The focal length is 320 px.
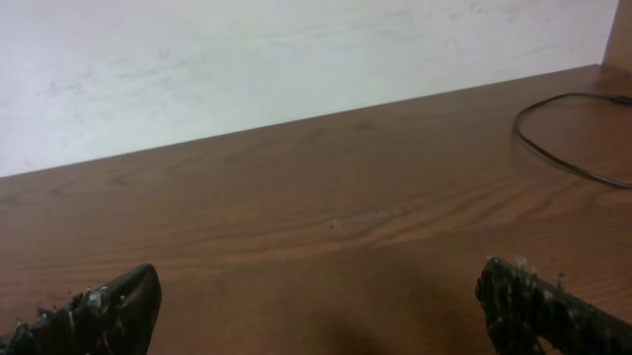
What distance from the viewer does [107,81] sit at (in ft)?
1.810

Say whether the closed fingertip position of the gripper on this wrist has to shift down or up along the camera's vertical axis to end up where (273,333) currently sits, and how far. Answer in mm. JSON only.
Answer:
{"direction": "down", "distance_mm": 92}

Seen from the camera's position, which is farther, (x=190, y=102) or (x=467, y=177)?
(x=190, y=102)

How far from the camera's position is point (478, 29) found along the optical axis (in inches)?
21.53

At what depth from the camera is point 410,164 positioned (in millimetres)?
420

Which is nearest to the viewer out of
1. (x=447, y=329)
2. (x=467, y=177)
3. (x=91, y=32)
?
(x=447, y=329)

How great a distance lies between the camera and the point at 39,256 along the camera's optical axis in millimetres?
391

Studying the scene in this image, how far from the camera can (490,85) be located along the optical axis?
1.907 feet

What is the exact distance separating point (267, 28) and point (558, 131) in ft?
1.494

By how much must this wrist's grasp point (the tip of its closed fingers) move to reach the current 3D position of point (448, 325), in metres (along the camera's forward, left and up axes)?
(0.143, -0.102, -0.077)

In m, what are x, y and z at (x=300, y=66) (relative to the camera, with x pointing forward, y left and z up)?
(0.563, 0.022, 0.193)

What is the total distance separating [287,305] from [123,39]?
50.4 centimetres

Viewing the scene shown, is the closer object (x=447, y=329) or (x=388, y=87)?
(x=447, y=329)

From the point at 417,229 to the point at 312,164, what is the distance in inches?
7.43

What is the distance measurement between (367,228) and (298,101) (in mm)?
334

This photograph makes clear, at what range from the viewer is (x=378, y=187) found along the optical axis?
1.278ft

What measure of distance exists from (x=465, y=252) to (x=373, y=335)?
11.6cm

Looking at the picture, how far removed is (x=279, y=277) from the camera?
0.303m

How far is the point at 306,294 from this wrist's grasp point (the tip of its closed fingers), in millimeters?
200

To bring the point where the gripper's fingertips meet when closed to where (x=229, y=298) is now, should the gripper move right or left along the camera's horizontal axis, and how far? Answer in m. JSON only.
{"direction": "left", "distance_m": 0.076}

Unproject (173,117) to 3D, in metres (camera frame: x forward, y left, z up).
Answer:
(0.595, 0.260, 0.109)

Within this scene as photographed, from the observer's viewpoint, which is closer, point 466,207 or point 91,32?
point 466,207

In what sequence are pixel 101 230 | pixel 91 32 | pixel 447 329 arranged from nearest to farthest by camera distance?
pixel 447 329 < pixel 101 230 < pixel 91 32

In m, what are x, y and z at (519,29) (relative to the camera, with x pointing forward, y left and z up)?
(0.551, -0.359, 0.256)

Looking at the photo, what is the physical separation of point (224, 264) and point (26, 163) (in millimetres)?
569

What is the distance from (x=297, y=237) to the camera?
0.343 meters

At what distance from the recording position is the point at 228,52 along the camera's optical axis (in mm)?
542
